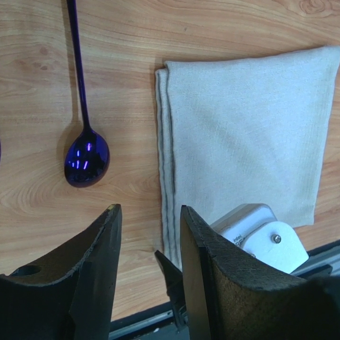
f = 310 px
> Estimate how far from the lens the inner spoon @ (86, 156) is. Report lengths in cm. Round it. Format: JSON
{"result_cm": 24}
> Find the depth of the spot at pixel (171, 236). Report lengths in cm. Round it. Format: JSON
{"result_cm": 34}
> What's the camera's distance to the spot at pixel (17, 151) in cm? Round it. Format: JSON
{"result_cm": 22}
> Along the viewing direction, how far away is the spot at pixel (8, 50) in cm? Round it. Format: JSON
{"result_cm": 20}
